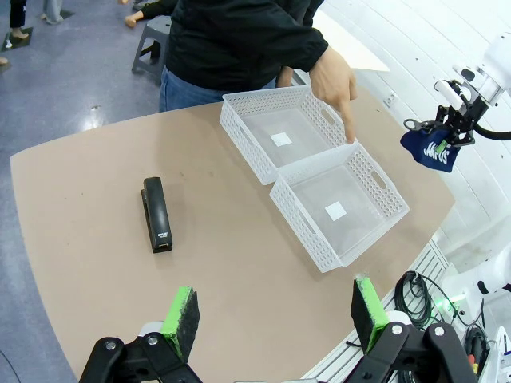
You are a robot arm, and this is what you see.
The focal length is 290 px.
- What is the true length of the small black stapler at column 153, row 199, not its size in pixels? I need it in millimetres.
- Roughly 118 mm
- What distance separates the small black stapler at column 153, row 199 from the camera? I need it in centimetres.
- Roughly 42.6 cm
